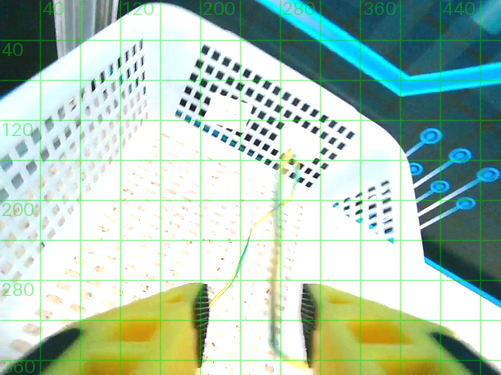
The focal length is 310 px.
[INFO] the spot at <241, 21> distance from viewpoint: 27 centimeters
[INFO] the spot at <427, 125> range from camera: 28 centimeters
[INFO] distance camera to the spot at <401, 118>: 29 centimeters
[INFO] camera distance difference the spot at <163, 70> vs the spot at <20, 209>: 10 centimeters
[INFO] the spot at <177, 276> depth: 24 centimeters
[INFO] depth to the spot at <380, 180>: 28 centimeters
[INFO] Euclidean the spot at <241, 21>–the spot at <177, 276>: 22 centimeters
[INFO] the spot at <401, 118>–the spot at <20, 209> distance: 31 centimeters
